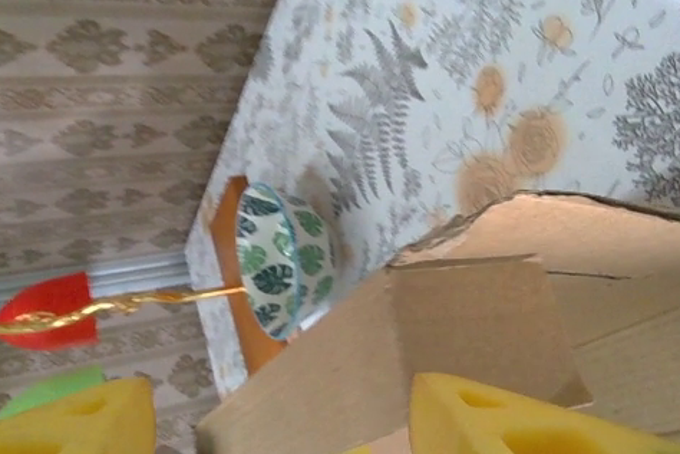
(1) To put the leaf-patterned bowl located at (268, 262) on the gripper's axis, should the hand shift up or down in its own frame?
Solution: down
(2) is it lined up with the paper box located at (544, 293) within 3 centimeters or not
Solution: no
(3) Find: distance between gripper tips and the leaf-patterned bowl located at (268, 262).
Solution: 40.1 centimeters
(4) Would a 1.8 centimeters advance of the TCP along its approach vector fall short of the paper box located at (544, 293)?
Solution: yes
